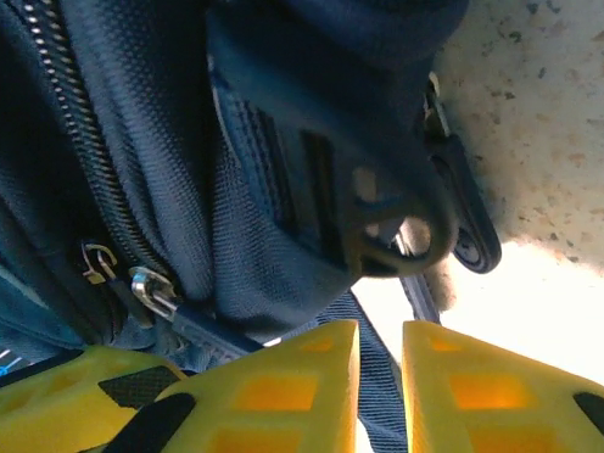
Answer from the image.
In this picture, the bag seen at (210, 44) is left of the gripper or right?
left
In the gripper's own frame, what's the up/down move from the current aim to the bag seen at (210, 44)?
up 5.9 centimetres
